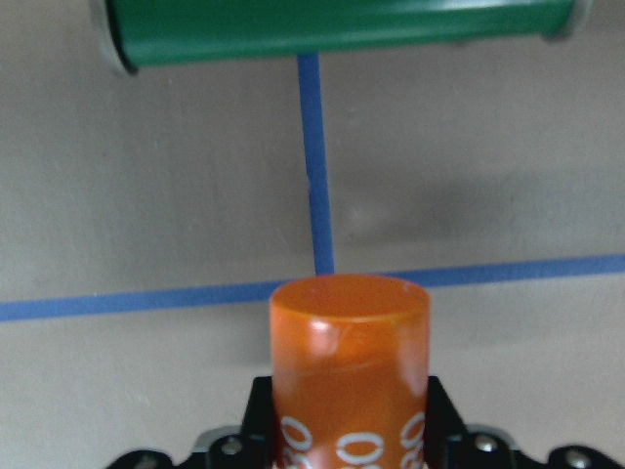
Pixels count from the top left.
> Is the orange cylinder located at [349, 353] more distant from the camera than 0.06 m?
yes
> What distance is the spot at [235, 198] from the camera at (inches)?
8.7 in
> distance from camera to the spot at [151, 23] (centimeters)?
14.0 cm
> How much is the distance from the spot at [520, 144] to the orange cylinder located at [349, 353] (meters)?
0.153 m
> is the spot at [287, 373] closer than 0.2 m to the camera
yes
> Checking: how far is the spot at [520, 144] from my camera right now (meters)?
0.221 m
